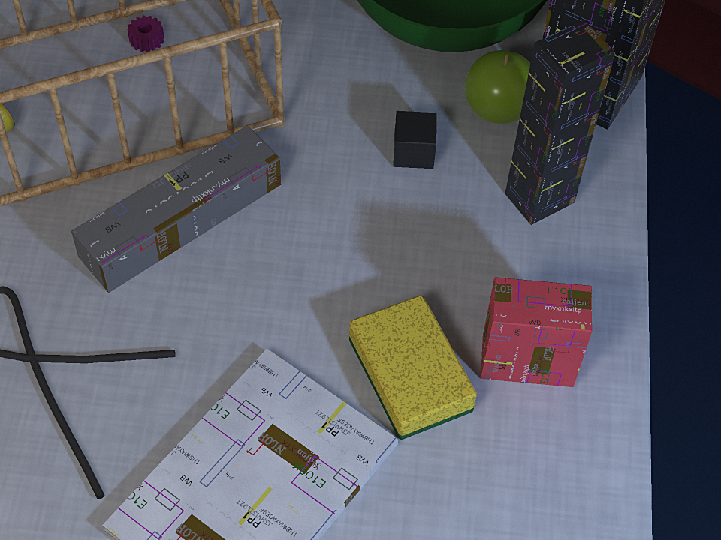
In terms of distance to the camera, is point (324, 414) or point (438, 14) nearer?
point (324, 414)

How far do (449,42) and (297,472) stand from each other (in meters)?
0.407

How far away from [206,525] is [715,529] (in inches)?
38.72

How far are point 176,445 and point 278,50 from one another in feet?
1.081

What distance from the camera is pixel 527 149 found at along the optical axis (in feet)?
3.463

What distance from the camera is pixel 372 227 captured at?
110.6cm

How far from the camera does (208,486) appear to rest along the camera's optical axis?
96.5 cm

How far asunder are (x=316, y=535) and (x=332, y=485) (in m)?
0.040

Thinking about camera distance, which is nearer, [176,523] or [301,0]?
[176,523]

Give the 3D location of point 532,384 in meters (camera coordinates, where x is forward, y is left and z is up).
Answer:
(1.028, -0.133, -0.089)

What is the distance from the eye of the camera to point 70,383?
101.9cm

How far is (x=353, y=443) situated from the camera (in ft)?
3.237

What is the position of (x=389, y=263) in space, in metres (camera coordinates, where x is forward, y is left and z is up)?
(1.087, -0.024, 0.005)

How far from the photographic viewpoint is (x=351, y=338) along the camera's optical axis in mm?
1036

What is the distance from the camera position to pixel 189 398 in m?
1.014

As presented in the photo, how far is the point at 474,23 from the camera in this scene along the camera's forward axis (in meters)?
1.230

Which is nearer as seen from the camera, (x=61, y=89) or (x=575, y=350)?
(x=575, y=350)
